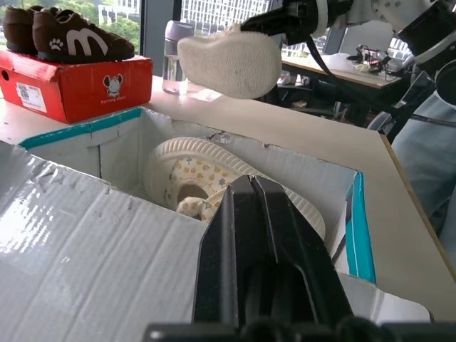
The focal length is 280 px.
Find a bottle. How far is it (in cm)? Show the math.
Position in the image: (174, 80)
Edge pixels: (172, 94), (180, 22)
Size in pixels = sqrt((180 - 172)**2 + (94 - 22)**2) = 72 px
Physical size ~ 16.2 cm
Distance = focal length * physical size / size in pixels = 280 * 16.2 / 72 = 63.0 cm
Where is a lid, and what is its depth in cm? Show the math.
Position in the image: (178, 30)
Edge pixels: (166, 29), (193, 34)
Size in pixels = sqrt((193 - 166)**2 + (34 - 29)**2) = 27 px
Physical size ~ 6.2 cm
Distance = focal length * physical size / size in pixels = 280 * 6.2 / 27 = 64.3 cm
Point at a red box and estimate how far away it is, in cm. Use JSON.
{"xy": [68, 92], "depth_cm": 42.0}
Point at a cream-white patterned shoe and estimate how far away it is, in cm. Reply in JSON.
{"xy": [189, 171], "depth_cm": 24.8}
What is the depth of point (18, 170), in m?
0.170
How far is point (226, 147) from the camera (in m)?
0.271
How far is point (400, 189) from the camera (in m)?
0.430
